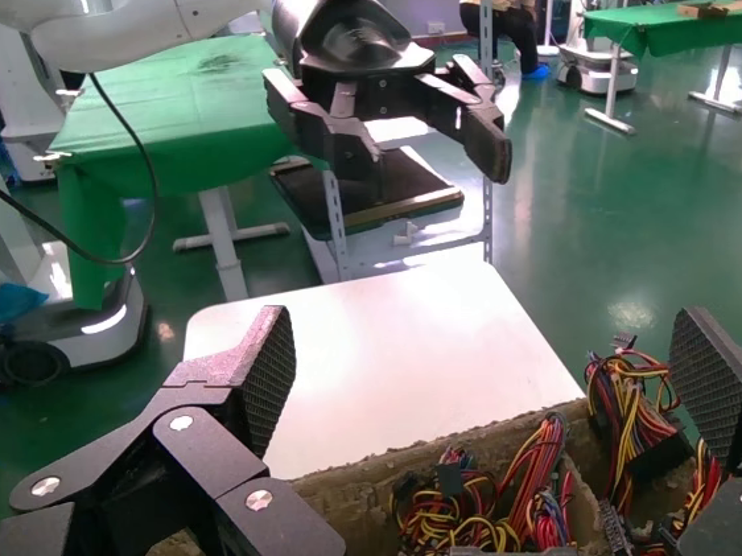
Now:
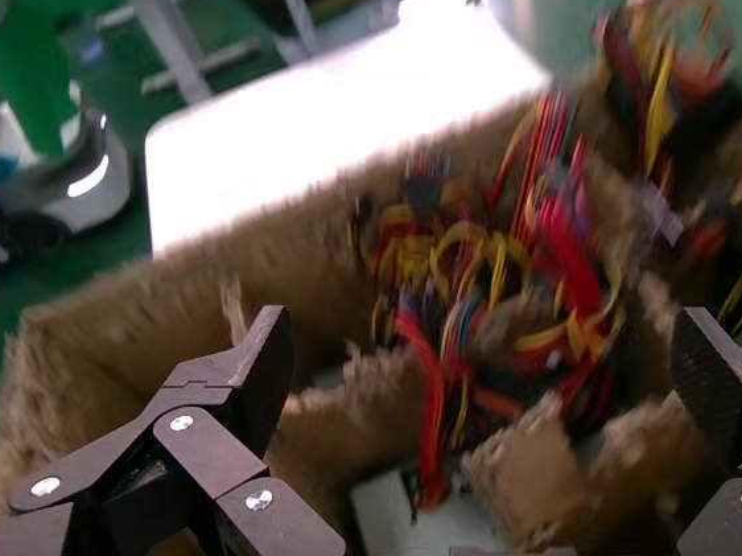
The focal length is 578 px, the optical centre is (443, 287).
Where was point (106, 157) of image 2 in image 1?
[125, 306]
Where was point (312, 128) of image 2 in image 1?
[337, 343]
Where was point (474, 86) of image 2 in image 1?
[480, 335]
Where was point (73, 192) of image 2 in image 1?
[85, 331]
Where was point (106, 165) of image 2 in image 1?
[123, 313]
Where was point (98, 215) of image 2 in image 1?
[100, 356]
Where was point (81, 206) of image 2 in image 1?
[87, 345]
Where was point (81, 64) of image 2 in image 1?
[123, 211]
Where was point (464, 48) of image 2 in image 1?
[476, 298]
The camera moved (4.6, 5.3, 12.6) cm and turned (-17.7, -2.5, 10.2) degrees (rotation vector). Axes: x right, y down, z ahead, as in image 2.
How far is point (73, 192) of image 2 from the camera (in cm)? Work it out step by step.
Match in image 1: (85, 331)
Lens distortion: small
With the camera's turn undone = (85, 331) rotated by (17.7, 2.5, -10.2) degrees = (114, 213)
Disparity in x = 114 − 73 = 41 px
Pixels from centre = 114 − 443 = -329 px
Depth = (focal length × move right − pixels from centre × move ahead) / disparity = (578 × 4.6 − (-329) × 12.6) / 41 = (2658.8 − (-4145.4)) / 41 = 6804.2 / 41 = 166.0 cm
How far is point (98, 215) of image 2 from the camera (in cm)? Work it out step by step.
Match in image 1: (100, 356)
Lens distortion: small
With the camera's turn undone = (100, 356) rotated by (17.7, 2.5, -10.2) degrees = (136, 234)
Disparity in x = 136 − 98 = 38 px
Pixels from centre = 136 − 443 = -307 px
Depth = (focal length × move right − pixels from centre × move ahead) / disparity = (578 × 4.6 − (-307) × 12.6) / 38 = (2658.8 − (-3868.2)) / 38 = 6527 / 38 = 171.8 cm
